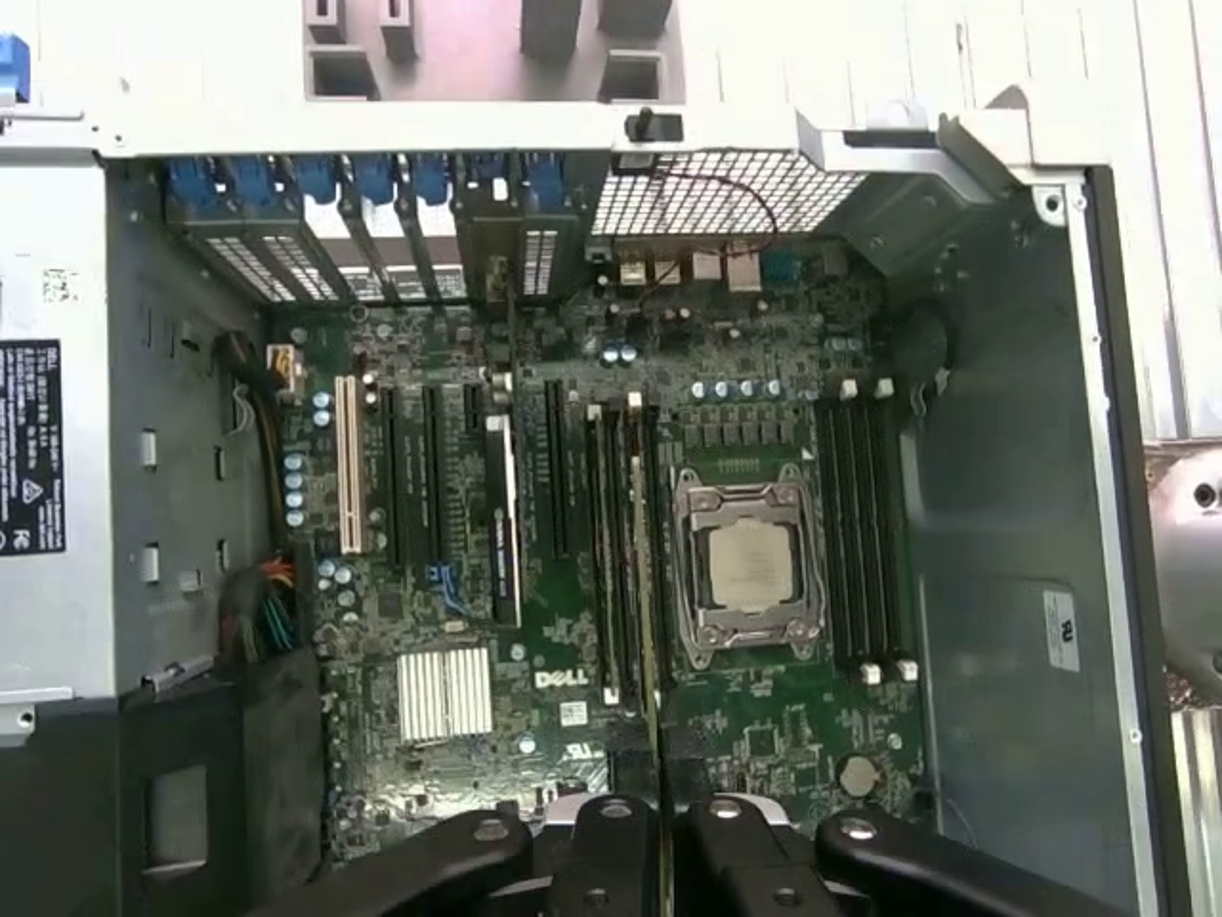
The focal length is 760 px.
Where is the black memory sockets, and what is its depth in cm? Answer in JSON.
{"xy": [615, 554], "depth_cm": 38.7}
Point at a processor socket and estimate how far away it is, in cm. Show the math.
Location: (745, 566)
Edges: (746, 485), (752, 646)
Size in the image = sqrt((752 - 746)^2 + (646 - 485)^2) = 161 px
Physical size: about 8.3 cm
Distance = focal length * physical size / size in the image = 760 * 8.3 / 161 = 39.2 cm
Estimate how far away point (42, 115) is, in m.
0.229
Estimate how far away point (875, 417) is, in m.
0.410
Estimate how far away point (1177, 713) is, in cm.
43.8
